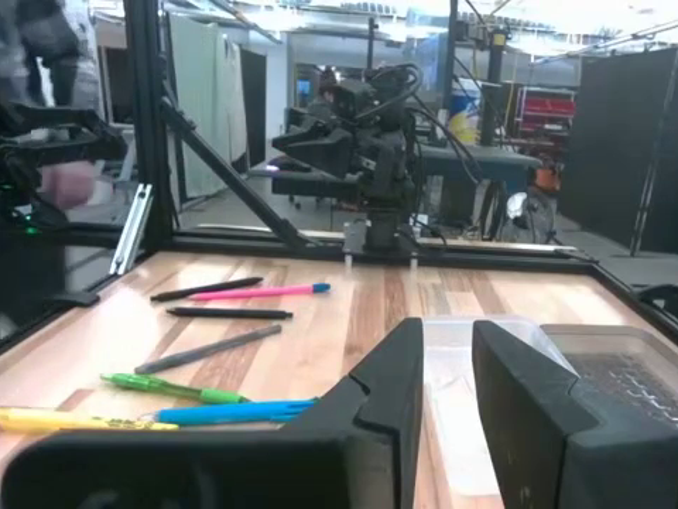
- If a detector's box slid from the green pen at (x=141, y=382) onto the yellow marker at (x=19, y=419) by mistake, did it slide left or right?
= left
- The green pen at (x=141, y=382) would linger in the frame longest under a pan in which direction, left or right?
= left
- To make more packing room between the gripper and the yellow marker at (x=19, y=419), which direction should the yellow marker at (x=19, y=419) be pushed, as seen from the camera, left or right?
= left
